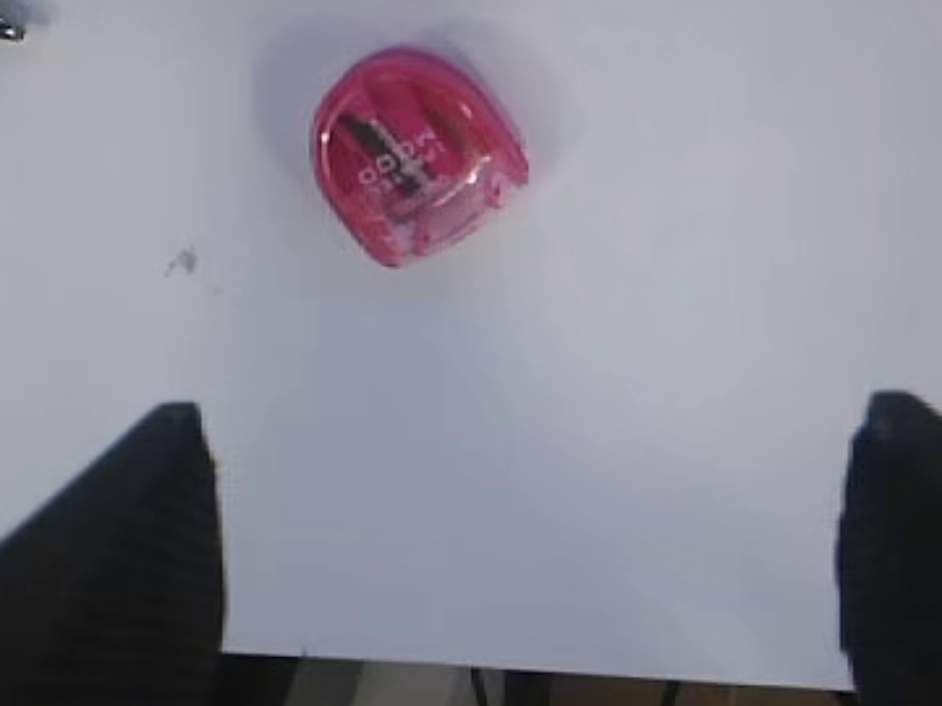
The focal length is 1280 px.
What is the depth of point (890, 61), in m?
0.257
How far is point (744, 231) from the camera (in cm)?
26.8
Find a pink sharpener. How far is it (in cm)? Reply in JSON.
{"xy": [419, 160], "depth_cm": 25.1}
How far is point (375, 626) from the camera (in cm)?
29.7
